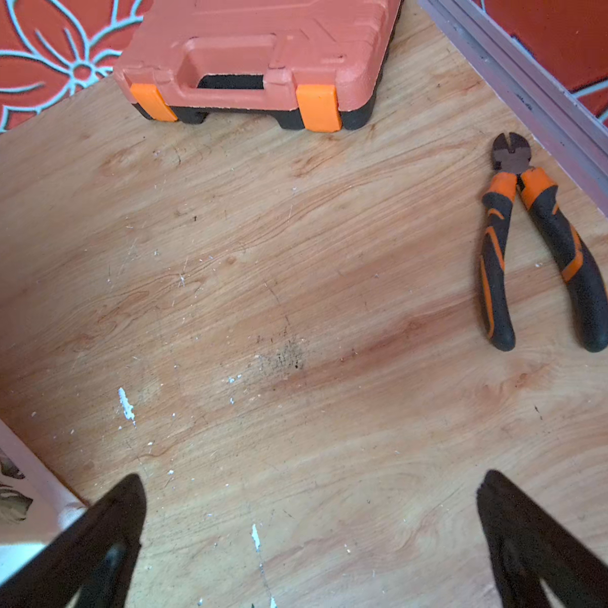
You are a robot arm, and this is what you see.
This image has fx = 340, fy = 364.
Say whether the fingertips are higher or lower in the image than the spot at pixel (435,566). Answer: In the image, the fingertips appear higher than the spot at pixel (435,566).
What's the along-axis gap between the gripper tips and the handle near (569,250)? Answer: Roughly 0.144 m.
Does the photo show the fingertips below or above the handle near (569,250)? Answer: In the photo, the fingertips are below the handle near (569,250).
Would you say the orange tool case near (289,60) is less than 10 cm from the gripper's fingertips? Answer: No
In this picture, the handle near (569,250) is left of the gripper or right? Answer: Going by the photo, right.
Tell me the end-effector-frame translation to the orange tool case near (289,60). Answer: It's 0.023 m left, 0.125 m up and 0.272 m forward in the gripper's frame.
